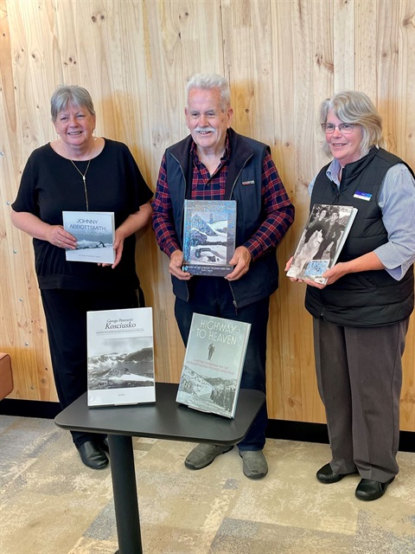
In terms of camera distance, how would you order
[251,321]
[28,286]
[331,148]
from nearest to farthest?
[331,148]
[251,321]
[28,286]

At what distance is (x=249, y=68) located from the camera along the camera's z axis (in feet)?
8.51

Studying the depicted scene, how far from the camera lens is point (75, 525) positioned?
2.31 m

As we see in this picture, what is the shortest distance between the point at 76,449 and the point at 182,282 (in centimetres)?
106

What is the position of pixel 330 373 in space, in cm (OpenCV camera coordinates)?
(51, 40, 243)

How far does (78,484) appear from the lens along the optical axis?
2604 millimetres

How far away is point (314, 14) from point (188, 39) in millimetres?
563

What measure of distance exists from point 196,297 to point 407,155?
1.08 m

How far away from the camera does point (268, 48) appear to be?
8.39ft

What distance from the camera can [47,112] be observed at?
2.90 metres

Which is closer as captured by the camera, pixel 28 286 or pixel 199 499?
pixel 199 499

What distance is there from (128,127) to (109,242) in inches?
25.6

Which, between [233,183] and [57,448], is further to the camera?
[57,448]

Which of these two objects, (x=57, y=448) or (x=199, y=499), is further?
(x=57, y=448)

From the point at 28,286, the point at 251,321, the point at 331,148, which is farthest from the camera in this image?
the point at 28,286

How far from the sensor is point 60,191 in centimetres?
255

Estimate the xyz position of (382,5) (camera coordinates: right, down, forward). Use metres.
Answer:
(0.71, -1.10, 2.38)

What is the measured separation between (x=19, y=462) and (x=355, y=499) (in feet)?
5.15

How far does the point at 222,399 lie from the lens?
5.37ft

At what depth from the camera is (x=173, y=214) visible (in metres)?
2.61

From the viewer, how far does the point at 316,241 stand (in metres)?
2.16

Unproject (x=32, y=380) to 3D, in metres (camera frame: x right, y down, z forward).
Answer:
(-0.98, 0.58, 3.30)

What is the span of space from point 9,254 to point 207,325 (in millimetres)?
1788
